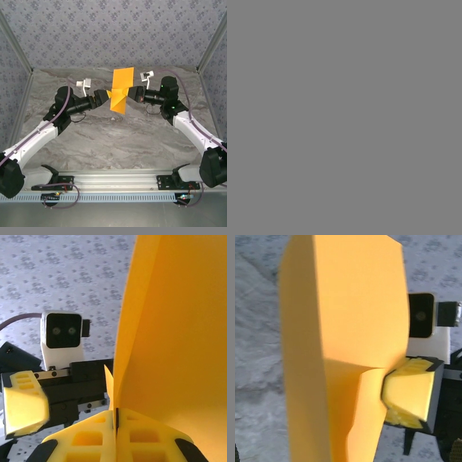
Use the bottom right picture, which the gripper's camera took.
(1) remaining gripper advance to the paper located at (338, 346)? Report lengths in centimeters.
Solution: 4.5 cm
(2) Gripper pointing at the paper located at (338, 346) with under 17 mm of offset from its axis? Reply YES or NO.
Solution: NO
